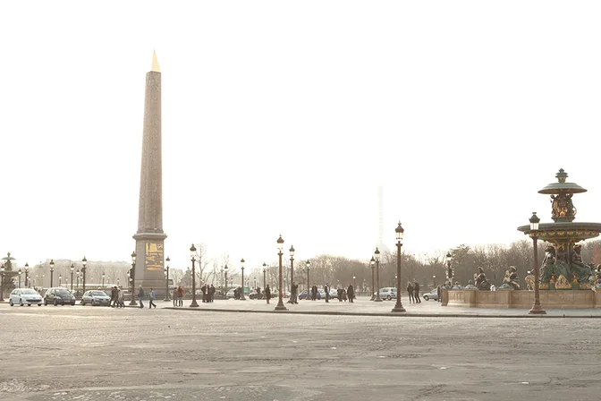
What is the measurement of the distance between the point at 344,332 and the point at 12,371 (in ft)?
37.6

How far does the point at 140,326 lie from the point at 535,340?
1420cm

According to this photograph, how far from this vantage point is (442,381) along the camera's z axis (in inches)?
430

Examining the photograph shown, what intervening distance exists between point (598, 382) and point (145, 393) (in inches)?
235

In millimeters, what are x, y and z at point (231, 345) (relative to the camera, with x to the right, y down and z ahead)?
(-1569, 3269, 18062)

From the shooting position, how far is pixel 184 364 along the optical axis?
44.3 feet

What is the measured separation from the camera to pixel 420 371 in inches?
484

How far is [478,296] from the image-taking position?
4234 cm

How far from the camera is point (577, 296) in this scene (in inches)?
1563

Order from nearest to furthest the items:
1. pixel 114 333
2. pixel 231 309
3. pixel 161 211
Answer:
pixel 114 333
pixel 231 309
pixel 161 211

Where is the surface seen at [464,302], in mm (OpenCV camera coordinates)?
(8932, 5573, 43438)

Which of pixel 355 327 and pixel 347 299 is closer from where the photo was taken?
pixel 355 327

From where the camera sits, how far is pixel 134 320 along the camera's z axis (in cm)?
3247

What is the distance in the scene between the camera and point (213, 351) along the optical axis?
16.3 meters

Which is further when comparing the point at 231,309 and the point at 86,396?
the point at 231,309

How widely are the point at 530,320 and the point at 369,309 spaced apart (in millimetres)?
15201

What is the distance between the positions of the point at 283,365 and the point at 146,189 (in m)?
52.6

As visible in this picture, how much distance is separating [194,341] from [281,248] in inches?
1054

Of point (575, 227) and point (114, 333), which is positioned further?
point (575, 227)

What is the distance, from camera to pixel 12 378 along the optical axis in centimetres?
1176

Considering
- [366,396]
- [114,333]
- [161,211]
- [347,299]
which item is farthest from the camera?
[347,299]

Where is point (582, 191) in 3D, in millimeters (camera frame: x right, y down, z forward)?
(16296, -491, 46094)

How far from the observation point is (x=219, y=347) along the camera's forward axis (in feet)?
56.6
